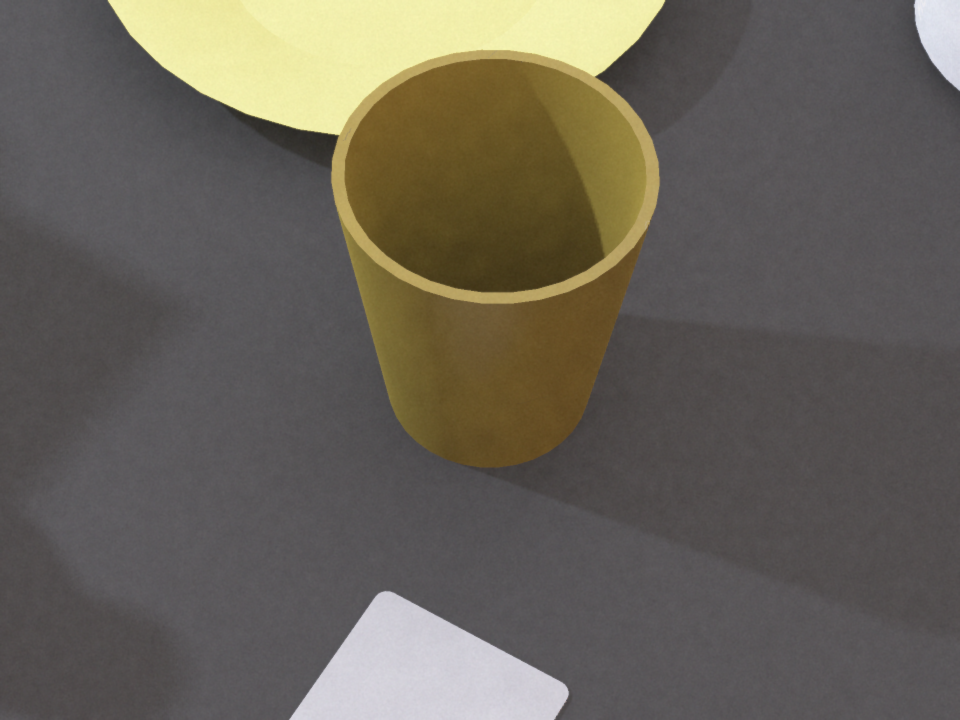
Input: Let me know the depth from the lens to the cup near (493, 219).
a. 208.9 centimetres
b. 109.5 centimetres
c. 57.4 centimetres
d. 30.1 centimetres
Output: c. 57.4 centimetres
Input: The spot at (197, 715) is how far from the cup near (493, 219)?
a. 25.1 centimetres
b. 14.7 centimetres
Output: b. 14.7 centimetres
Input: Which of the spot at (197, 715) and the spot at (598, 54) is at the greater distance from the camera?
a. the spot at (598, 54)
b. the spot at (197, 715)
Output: a. the spot at (598, 54)
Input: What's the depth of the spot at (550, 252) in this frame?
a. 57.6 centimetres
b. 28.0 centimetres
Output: a. 57.6 centimetres
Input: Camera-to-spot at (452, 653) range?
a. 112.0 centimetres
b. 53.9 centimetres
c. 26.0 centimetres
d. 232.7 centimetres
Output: b. 53.9 centimetres
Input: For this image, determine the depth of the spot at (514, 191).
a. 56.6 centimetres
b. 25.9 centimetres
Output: a. 56.6 centimetres
